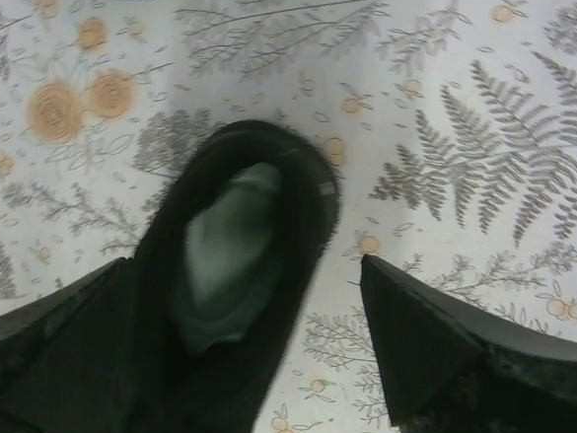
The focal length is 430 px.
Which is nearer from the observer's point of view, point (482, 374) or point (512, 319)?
point (482, 374)

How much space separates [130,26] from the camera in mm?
249

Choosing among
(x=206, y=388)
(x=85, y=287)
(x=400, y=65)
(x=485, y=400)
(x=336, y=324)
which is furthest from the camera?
(x=336, y=324)

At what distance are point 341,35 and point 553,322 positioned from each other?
0.20m

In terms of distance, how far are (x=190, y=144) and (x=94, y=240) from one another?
3.58 inches

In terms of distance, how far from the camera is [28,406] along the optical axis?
7.5 centimetres

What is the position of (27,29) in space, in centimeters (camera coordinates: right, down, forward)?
(-16.7, -12.0, 25.5)

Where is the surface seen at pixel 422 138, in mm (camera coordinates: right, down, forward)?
(73, -43, 242)

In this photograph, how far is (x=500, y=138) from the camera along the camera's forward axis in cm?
23.9

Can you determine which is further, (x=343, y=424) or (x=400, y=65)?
(x=343, y=424)

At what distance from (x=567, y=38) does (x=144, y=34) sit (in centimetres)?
23.0

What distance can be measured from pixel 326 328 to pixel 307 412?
5.7cm

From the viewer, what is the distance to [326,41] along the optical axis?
0.788 ft

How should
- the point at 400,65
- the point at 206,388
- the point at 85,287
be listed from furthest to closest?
the point at 400,65
the point at 206,388
the point at 85,287

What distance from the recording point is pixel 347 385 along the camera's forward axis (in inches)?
10.38

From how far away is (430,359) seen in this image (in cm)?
9.5

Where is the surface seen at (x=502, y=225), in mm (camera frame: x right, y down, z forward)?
(116, 5, 244)

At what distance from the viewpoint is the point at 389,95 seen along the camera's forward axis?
0.790 feet

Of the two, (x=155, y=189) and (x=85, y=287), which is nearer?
(x=85, y=287)

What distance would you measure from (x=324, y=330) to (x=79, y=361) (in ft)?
0.59

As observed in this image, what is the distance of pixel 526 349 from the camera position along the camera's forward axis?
0.234 ft

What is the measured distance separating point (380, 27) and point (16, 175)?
24.6 cm

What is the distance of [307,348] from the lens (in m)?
0.26
